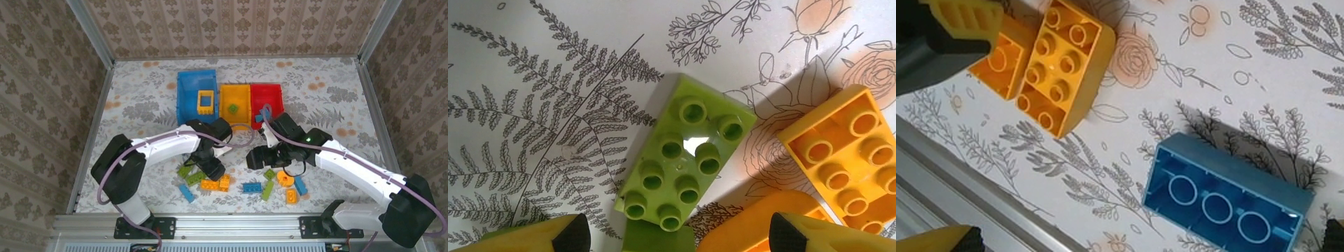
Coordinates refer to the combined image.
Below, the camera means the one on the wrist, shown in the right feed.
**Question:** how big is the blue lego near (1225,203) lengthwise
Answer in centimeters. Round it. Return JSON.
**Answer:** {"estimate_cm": 6}

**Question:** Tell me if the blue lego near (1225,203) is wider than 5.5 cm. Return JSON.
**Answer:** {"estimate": false}

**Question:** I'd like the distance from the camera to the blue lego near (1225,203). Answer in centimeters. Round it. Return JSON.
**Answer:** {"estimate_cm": 20}

